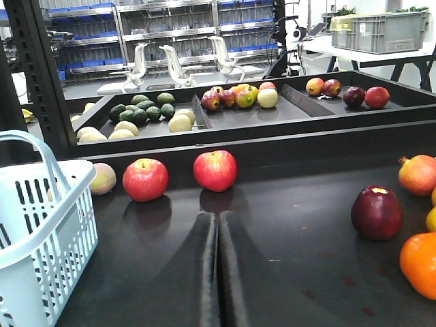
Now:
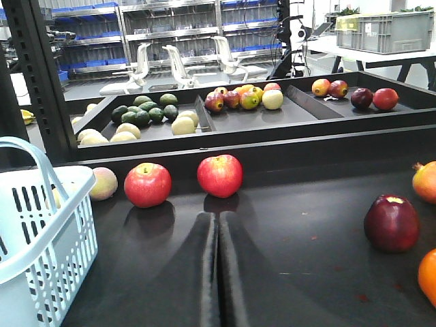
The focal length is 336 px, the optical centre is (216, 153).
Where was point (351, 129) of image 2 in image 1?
[343, 126]
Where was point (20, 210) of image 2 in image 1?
[23, 203]
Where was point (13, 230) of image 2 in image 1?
[16, 221]
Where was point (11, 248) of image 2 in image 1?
[14, 238]
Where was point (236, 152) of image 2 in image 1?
[231, 148]
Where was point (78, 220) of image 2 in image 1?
[79, 211]
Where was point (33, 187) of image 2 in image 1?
[35, 180]
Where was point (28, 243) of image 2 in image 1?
[30, 233]
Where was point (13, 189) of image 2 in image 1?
[16, 182]
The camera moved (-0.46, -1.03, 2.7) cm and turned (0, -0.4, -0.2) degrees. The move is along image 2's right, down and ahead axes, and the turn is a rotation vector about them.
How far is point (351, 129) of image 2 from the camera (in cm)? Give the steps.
Match in image 1: (343, 126)
Lens distortion: small
Without the rotation = (343, 126) rotated by (0, 0.4, 0.2) degrees = (346, 126)
Parallax in x = 346 − 351 = -5 px, too small to triangulate
Depth by eye ≈ 93.4 cm
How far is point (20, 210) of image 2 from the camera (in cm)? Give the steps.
Match in image 1: (23, 203)
Lens distortion: small
Without the rotation = (23, 203) rotated by (0, 0.4, 0.2) degrees = (26, 202)
Parallax in y = 202 − 210 = -8 px, too small to triangulate
Depth by eye ≈ 59.1 cm
